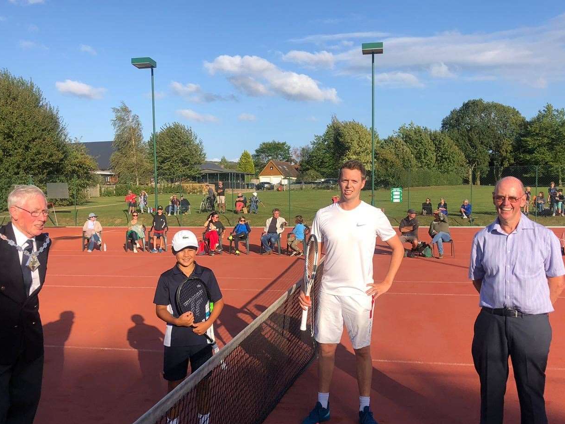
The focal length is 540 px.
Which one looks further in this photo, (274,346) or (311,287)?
(274,346)

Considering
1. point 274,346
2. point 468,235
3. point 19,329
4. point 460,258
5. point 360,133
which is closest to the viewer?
point 19,329

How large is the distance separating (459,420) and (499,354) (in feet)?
3.94

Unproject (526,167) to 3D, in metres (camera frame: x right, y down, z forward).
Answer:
(13.42, -2.43, 30.08)

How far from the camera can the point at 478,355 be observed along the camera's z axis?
3710mm

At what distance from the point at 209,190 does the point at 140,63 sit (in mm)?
9724

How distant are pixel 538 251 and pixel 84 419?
3.90 metres

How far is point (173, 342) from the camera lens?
3.98 meters

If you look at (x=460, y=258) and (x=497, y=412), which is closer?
(x=497, y=412)

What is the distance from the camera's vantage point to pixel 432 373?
5.71 m

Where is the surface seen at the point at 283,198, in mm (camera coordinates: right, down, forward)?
(43, -1011, 42427)

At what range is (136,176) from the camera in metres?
66.5

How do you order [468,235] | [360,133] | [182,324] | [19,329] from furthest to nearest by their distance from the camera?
[360,133], [468,235], [182,324], [19,329]

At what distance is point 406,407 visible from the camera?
15.8 feet

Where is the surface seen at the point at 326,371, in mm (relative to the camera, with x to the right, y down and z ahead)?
(355, 1302, 4364)

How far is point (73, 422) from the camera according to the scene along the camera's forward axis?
15.0 ft

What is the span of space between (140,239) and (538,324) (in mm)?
16602

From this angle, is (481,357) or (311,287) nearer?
(481,357)

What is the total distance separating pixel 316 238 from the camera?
4358mm

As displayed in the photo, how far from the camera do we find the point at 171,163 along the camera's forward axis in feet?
235

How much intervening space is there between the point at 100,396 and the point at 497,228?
3933 mm

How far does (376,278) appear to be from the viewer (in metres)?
12.0

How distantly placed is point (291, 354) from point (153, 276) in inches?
293
